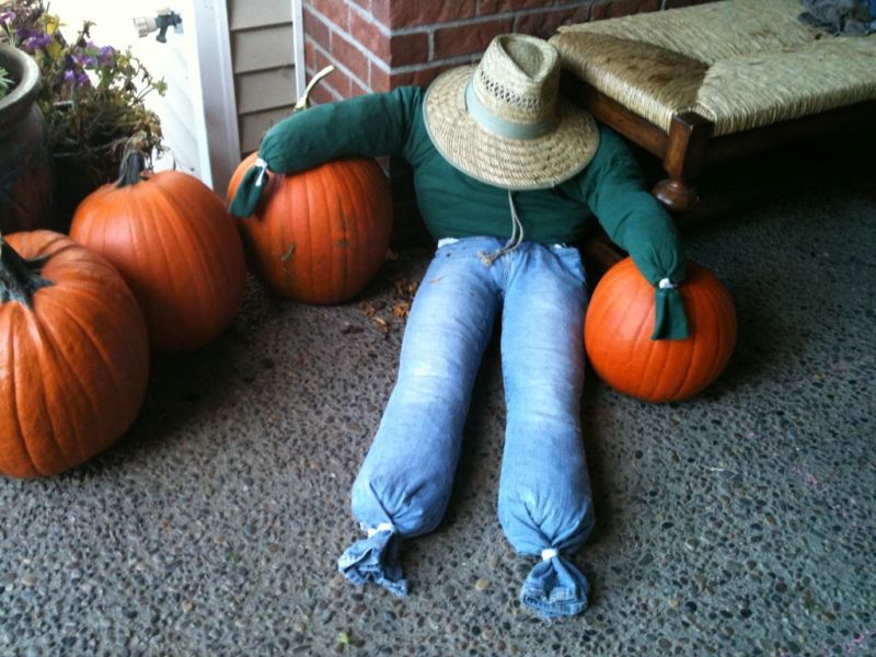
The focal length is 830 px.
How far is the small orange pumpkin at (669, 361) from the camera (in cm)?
165.9
